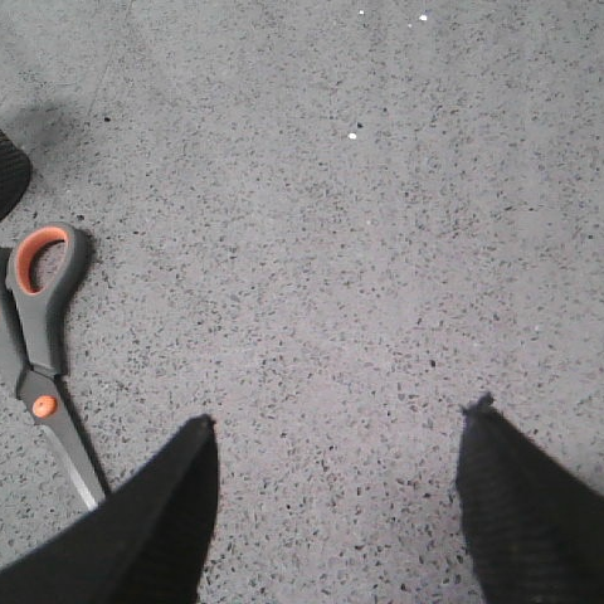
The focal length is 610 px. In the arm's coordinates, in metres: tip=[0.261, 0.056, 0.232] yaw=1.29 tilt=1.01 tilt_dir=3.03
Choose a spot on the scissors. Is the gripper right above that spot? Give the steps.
Scissors: at (18, 335)
Spot straight below the gripper: (436, 576)
Gap right in the image: about -0.186 m
Gap up in the image: about 0.118 m
Image right, in the arm's axes = (cos(yaw), sin(yaw)) = (cos(1.29), sin(1.29)) = (0.277, 0.961)
Image up, in the arm's axes = (-sin(yaw), cos(yaw)) = (-0.961, 0.277)
Move = gap right * image right + gap up * image up = -0.186 * (0.277, 0.961) + 0.118 * (-0.961, 0.277) = (-0.165, -0.146) m
Goal = tip + move = (0.261, 0.056) + (-0.165, -0.146) = (0.096, -0.090) m
Length of the move = sqrt((-0.165)^2 + (-0.146)^2) = 0.220 m
Lined up (within 0.02 m)? 0.220 >= 0.02, so no
